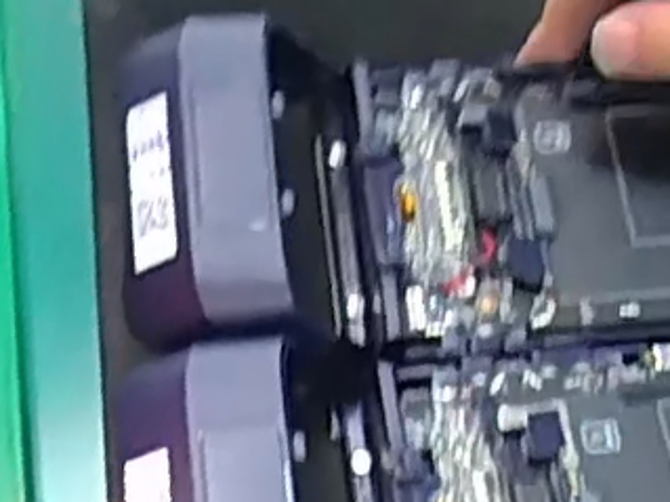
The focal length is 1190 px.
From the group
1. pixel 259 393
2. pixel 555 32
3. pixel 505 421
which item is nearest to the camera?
pixel 259 393

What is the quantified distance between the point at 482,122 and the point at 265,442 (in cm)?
11.3

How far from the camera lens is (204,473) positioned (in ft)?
0.801

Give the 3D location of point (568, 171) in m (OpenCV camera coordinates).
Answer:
(0.062, -0.021, 0.317)

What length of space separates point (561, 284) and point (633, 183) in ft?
0.125

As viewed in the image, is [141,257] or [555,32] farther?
[555,32]

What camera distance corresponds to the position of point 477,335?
29.7 cm

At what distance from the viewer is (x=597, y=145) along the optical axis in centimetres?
32.1

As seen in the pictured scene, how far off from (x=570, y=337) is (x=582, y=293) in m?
0.012

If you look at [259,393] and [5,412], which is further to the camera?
[5,412]

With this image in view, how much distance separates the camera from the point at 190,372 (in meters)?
0.252

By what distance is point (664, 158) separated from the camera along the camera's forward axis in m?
0.321

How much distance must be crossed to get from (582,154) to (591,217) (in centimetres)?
2.0

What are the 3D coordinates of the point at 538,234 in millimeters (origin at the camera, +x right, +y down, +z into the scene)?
(52, -4, 303)

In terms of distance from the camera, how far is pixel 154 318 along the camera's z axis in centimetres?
26.7

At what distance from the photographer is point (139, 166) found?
0.274 meters

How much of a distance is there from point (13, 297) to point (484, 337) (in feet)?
0.404

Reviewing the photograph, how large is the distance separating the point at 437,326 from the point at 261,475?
2.84 inches

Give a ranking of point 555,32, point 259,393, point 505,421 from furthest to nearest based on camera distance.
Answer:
point 555,32, point 505,421, point 259,393

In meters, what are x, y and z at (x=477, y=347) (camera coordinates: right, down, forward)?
(0.036, 0.024, 0.295)

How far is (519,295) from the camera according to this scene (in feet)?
0.988

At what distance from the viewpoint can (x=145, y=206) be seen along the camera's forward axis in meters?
0.270

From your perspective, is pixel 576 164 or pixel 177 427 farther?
pixel 576 164
